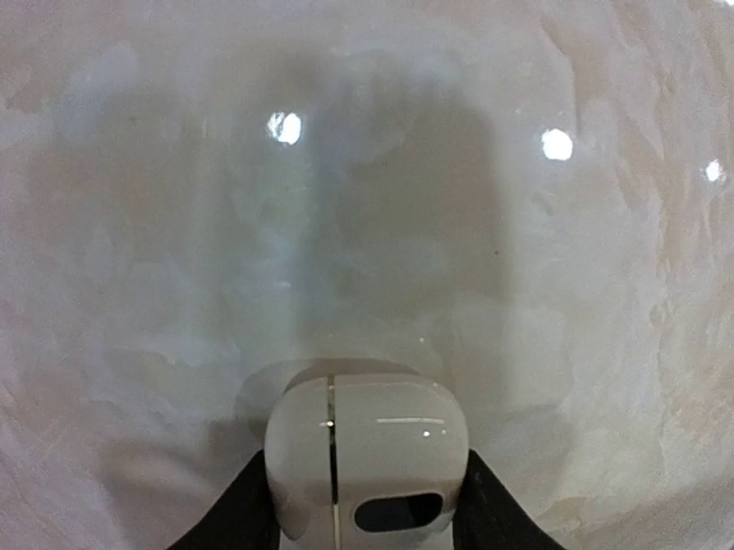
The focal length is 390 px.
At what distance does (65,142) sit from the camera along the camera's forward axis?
6.8 cm

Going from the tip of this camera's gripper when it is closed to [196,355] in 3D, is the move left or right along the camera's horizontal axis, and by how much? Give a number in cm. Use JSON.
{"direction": "left", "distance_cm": 4.0}

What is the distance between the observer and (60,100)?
0.065 m

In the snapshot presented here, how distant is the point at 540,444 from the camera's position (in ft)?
0.325

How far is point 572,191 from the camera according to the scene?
0.258 ft

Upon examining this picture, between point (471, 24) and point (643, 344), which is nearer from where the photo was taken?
point (471, 24)

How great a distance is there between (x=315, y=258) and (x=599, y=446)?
10.7 centimetres

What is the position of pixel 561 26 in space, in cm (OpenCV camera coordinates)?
(4.4, -5.4, 6.8)

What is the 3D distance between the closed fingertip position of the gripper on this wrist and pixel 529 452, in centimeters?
4.9

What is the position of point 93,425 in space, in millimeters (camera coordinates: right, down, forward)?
(-80, 46, 90)

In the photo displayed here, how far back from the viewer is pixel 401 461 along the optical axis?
7.2cm

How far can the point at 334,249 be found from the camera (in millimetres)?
79

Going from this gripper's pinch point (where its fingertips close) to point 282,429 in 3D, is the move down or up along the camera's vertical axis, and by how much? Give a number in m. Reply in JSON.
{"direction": "up", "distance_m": 0.021}

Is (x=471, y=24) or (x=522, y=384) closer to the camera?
(x=471, y=24)

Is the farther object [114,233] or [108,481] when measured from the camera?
[108,481]

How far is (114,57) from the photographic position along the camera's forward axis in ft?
0.211

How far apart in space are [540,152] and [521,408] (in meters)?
0.065

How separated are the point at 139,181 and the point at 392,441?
75mm

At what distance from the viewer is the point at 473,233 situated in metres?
0.080

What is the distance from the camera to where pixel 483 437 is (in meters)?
0.096

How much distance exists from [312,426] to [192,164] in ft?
0.189

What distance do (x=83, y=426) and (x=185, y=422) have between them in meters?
0.038

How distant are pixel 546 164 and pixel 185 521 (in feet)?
0.487

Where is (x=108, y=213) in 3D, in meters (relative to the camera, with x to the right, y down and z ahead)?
(-0.057, -0.013, 0.074)

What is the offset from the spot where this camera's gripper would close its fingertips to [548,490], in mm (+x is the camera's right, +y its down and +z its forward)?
(62, 22, 14)
